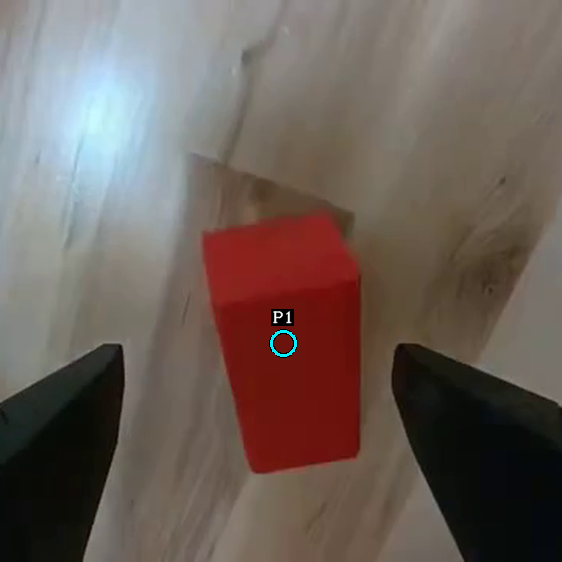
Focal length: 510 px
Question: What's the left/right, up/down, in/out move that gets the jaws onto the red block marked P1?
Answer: 0.004 m right, 0.011 m up, 0.008 m back

